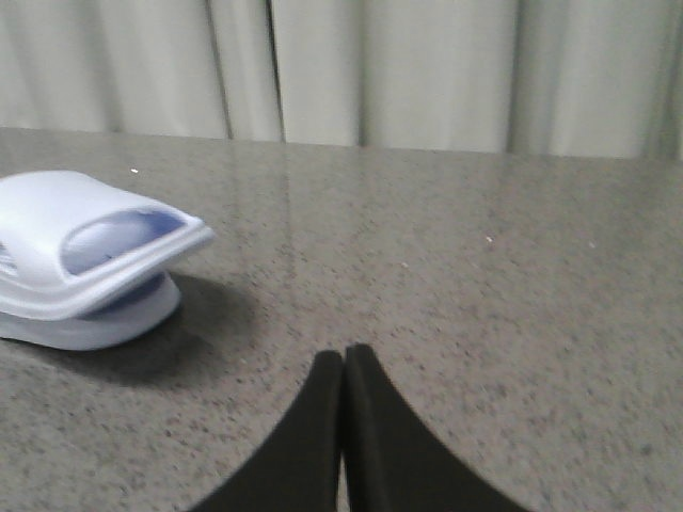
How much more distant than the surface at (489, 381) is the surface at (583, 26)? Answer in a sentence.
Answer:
Compared with the surface at (489, 381), the surface at (583, 26) is farther from the lens by 22.8 cm.
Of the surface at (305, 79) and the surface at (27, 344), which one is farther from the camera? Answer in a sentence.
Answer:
Comparing how far the surface at (27, 344) and the surface at (305, 79) are from the camera, the farther is the surface at (305, 79).
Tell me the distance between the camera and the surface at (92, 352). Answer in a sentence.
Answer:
The photo places the surface at (92, 352) at a depth of 30.9 cm.
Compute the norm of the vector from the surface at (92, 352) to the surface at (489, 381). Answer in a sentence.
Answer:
The segment joining the surface at (92, 352) and the surface at (489, 381) has a length of 22.7 cm.
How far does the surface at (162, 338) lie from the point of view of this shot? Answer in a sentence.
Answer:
The surface at (162, 338) lies at roughly 31.7 cm from the camera.
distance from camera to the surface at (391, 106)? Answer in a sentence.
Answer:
By my estimate, the surface at (391, 106) is 60.3 cm from the camera.
